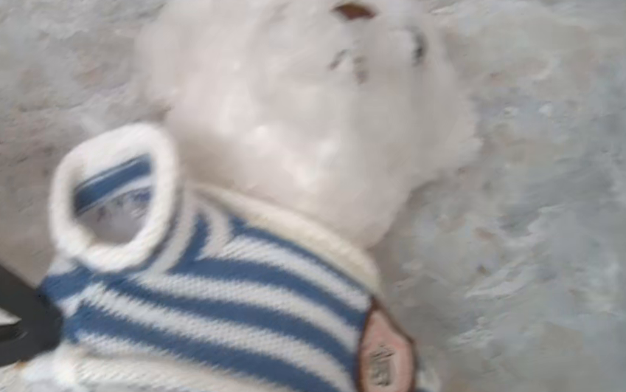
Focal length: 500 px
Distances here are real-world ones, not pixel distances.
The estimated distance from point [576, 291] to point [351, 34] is 159 millimeters.
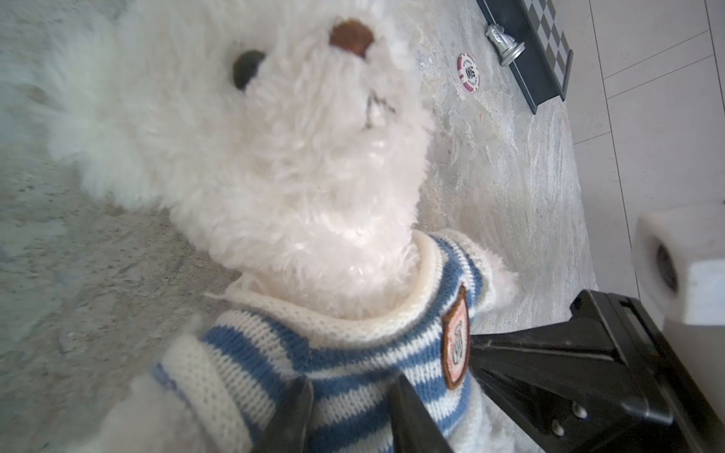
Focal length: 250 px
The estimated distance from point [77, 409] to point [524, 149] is 487 millimeters.
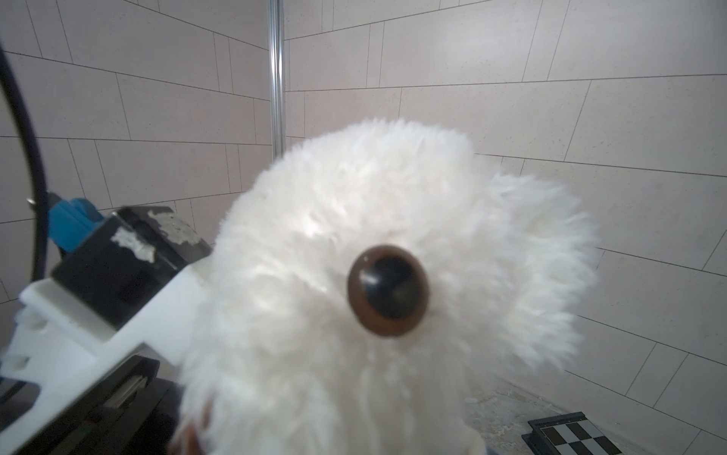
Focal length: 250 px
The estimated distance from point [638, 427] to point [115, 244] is 816 millimeters.
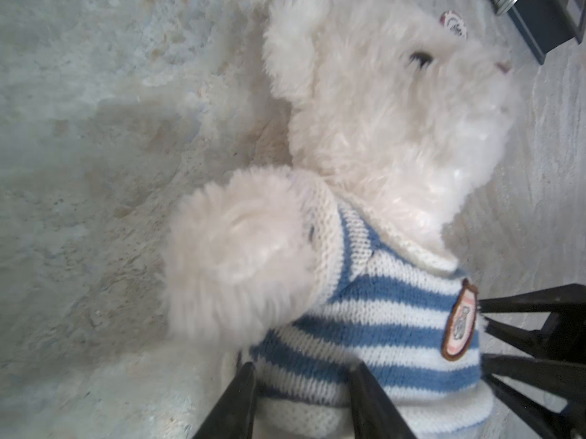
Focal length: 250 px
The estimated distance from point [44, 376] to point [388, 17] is 233 millimeters.
